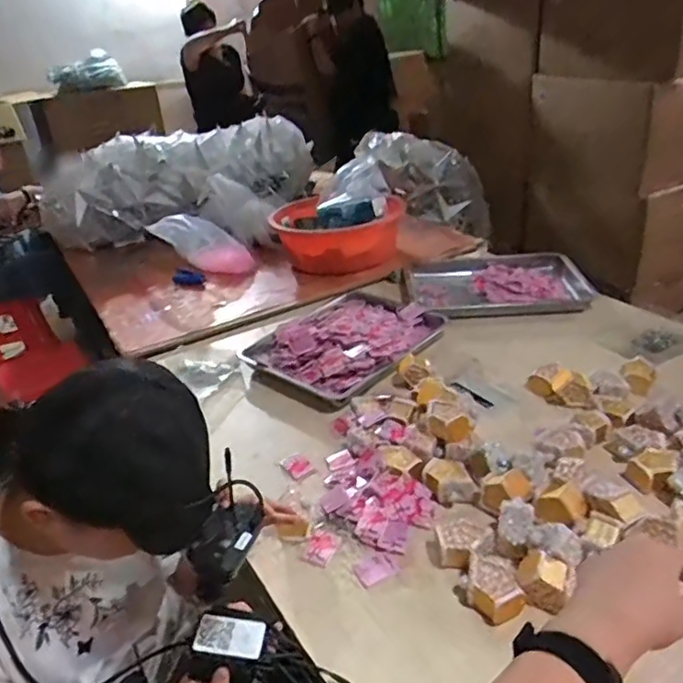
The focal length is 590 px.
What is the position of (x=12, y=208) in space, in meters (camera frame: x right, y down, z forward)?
(-1.430, -0.576, 2.566)

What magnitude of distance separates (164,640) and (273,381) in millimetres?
554

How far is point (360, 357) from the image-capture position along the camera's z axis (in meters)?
1.316

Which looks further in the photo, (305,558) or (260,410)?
(260,410)

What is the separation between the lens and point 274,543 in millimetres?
927

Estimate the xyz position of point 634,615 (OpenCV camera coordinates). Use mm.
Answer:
(209, 195, 420)

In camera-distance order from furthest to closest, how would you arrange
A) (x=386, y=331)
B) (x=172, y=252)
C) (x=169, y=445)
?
(x=172, y=252) → (x=386, y=331) → (x=169, y=445)

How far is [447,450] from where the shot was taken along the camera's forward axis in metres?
1.056

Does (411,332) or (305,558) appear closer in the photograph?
(305,558)

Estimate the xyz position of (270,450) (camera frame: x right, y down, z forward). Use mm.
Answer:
(-137, 210, 1138)

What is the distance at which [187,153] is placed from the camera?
7.308 feet

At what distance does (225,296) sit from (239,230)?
1.379 ft

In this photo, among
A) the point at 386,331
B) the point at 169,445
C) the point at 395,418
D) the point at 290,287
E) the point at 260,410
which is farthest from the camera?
the point at 290,287

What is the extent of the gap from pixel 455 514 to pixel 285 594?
0.307m

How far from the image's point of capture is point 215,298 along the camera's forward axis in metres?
1.795

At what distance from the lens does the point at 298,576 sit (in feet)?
2.890

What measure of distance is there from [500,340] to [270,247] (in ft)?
3.005

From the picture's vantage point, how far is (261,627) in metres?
0.737

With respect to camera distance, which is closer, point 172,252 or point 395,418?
point 395,418

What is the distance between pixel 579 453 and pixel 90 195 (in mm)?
1846

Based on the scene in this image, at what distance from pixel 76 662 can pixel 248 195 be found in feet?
5.659

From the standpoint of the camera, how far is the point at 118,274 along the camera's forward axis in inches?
91.13

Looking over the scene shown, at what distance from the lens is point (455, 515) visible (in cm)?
97.8
